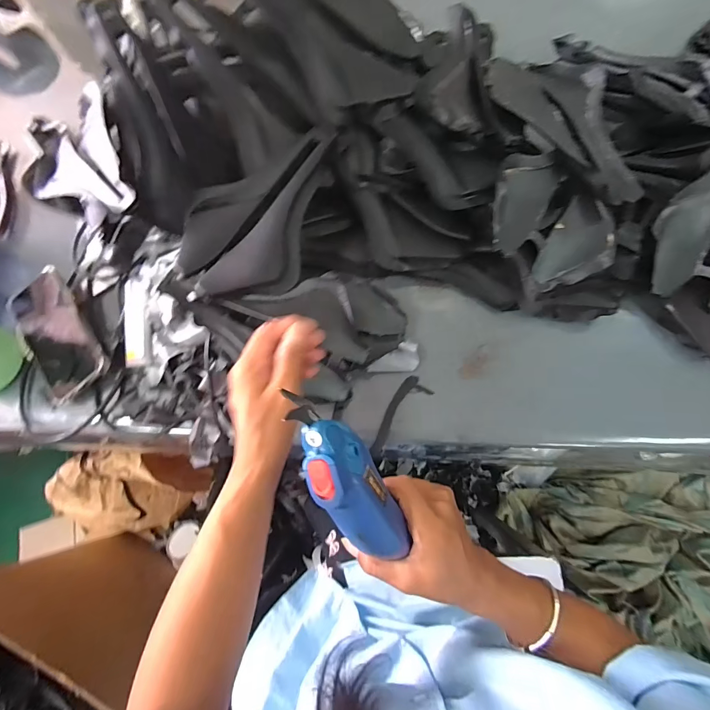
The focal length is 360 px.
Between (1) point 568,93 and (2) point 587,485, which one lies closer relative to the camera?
(1) point 568,93

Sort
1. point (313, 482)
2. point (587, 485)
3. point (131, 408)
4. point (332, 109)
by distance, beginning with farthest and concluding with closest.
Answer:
point (587, 485) > point (131, 408) > point (332, 109) > point (313, 482)

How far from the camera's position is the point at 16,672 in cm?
60.5

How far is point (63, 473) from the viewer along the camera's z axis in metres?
0.937

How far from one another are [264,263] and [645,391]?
511 mm

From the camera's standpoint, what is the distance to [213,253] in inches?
16.34

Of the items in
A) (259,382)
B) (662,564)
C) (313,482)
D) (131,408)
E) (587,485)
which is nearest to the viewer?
(313,482)

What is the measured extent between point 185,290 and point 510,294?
0.377m

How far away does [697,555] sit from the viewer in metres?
0.960

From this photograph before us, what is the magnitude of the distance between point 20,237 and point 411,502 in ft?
2.163

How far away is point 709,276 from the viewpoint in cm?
39.7

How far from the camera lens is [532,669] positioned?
0.886 ft

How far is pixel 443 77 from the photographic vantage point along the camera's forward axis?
1.412ft

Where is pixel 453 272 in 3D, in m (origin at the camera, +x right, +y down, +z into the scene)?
(0.124, -0.104, 0.452)

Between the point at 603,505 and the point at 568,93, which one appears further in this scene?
the point at 603,505

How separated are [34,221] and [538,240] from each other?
0.691m

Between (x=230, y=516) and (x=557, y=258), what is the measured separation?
0.406m

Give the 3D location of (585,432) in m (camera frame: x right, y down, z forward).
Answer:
(0.351, 0.117, 0.547)

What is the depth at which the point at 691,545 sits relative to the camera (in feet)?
3.120

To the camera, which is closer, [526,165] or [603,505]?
[526,165]

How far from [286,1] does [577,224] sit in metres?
0.378

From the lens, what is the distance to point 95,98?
0.450 meters

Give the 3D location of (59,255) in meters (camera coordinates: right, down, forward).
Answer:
(-0.387, -0.131, 0.472)
